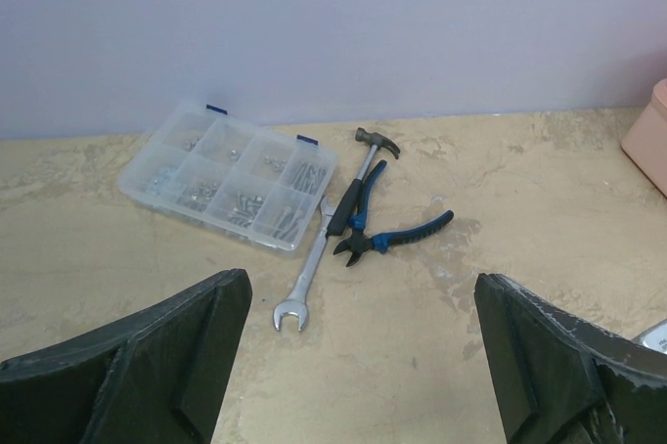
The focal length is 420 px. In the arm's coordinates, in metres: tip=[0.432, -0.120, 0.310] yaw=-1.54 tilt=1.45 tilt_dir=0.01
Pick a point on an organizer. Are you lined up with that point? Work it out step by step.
Organizer: pixel (232, 175)
Where the gripper would land if it went straight down: (330, 419)
Gap right in the picture: about -0.126 m
Gap up in the picture: about 0.235 m
Picture right, in the arm's axes = (cos(yaw), sin(yaw)) = (cos(-1.54), sin(-1.54)) = (0.031, -1.000)
Picture up, in the arm's axes = (-sin(yaw), cos(yaw)) = (1.000, 0.031)
Move = gap right * picture right + gap up * picture up = -0.126 * (0.031, -1.000) + 0.235 * (1.000, 0.031) = (0.231, 0.133) m
New position = tip + move = (0.432, -0.120) + (0.231, 0.133) = (0.663, 0.013) m
Length of the move = sqrt(0.231^2 + 0.133^2) = 0.267 m
Lined up (within 0.02 m)? 0.267 >= 0.02, so no
